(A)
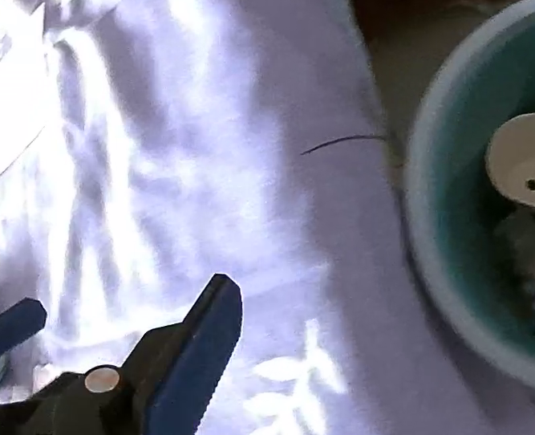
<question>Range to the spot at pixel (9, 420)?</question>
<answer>Roughly 0.081 m.</answer>
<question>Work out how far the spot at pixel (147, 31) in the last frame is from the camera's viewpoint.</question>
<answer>Roughly 0.320 m.</answer>
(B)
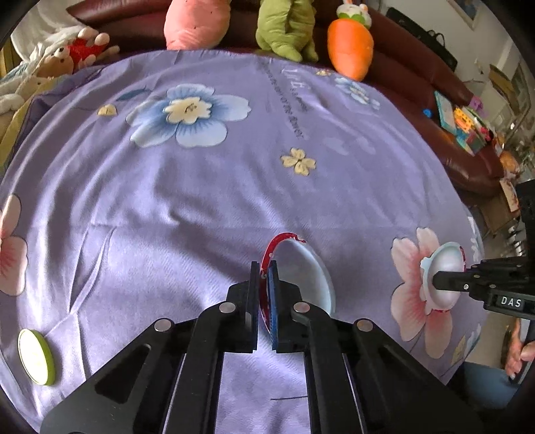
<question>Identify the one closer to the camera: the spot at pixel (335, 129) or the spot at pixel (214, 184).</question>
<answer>The spot at pixel (214, 184).</answer>
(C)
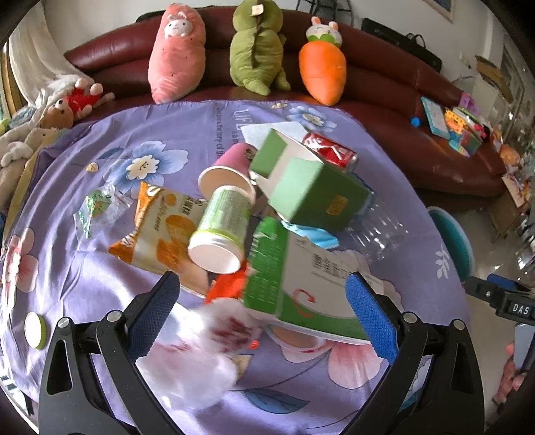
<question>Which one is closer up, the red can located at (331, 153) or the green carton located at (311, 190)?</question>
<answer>The green carton.</answer>
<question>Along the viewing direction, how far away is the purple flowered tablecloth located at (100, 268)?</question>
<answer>Roughly 0.193 m.</answer>
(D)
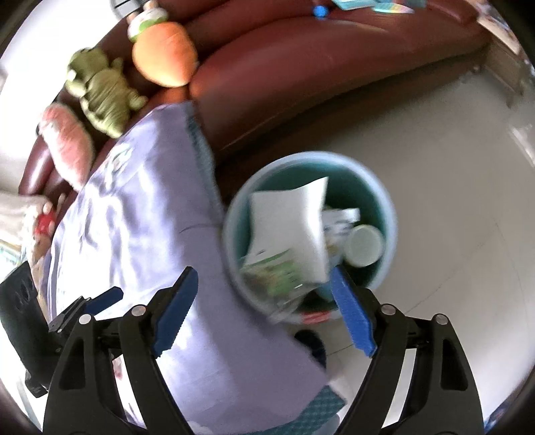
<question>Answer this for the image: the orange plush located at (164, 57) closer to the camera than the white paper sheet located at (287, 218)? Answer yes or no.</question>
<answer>No.</answer>
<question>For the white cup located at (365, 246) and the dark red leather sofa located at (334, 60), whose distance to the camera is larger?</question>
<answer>The dark red leather sofa.</answer>
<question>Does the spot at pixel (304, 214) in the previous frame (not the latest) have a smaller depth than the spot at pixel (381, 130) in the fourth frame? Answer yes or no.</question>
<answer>Yes.</answer>
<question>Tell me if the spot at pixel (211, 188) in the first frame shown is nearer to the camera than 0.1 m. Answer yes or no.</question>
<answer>No.</answer>
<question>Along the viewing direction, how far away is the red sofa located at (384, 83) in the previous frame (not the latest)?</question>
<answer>Roughly 0.859 m.</answer>
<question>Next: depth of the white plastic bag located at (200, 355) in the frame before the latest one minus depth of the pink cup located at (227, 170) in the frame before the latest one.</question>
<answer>Roughly -0.118 m.</answer>
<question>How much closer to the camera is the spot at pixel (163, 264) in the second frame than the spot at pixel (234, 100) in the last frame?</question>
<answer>0.330 m.</answer>
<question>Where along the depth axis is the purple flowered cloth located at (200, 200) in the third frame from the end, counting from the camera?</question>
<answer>Roughly 0.173 m.</answer>
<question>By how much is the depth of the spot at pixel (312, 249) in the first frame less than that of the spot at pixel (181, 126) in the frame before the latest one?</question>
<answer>0.186 m.</answer>
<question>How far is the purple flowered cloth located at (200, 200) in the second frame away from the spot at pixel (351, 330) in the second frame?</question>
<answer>Roughly 0.151 m.</answer>
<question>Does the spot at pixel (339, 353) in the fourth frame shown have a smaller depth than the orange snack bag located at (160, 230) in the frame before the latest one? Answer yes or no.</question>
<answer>No.</answer>
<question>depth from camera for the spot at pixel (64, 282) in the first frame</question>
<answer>Roughly 0.328 m.</answer>
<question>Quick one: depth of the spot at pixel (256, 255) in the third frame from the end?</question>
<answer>Roughly 0.158 m.</answer>
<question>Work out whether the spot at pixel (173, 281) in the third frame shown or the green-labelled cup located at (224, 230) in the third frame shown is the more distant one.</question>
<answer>The green-labelled cup located at (224, 230) in the third frame shown.</answer>
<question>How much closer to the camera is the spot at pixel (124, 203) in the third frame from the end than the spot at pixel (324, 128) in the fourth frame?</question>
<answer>0.444 m.</answer>
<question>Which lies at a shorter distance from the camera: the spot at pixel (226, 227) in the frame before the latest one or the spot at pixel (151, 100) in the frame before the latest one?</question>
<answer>The spot at pixel (226, 227) in the frame before the latest one.</answer>
